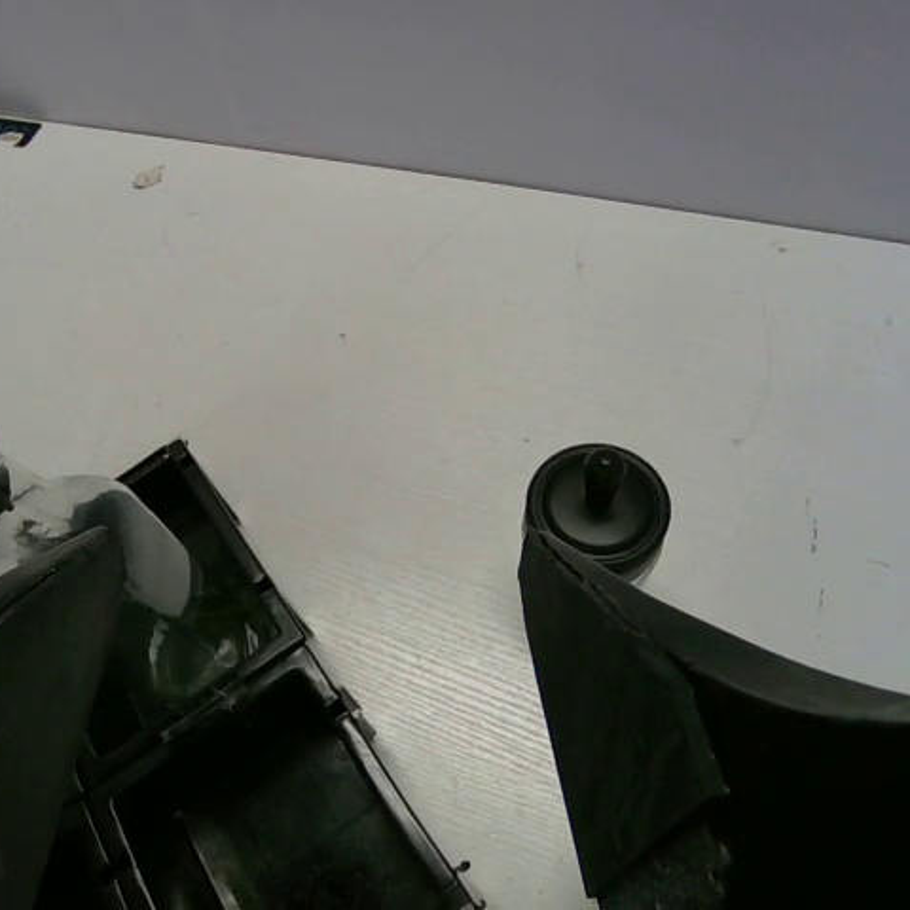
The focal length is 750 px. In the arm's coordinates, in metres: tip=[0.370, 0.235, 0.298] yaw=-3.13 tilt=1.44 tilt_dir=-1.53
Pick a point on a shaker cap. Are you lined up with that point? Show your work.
Shaker cap: at (598, 505)
Spot straight below the gripper: (440, 775)
Gap right in the picture ≈ 0.081 m
Gap up in the picture ≈ 0.087 m
Picture right, in the arm's axes = (cos(yaw), sin(yaw)) = (cos(-3.13), sin(-3.13)) = (-1.000, -0.012)
Picture up, in the arm's axes = (-sin(yaw), cos(yaw)) = (0.012, -1.000)
Move = gap right × picture right + gap up × picture up = 0.081 × (-1.000, -0.012) + 0.087 × (0.012, -1.000) = (-0.080, -0.088) m
Goal = tip + move = (0.370, 0.235) + (-0.080, -0.088) = (0.290, 0.147) m
Distance to move = √((-0.080)² + (-0.088)²) = 0.119 m
Lined up (within 0.02 m)? 0.119 ≥ 0.02, so no
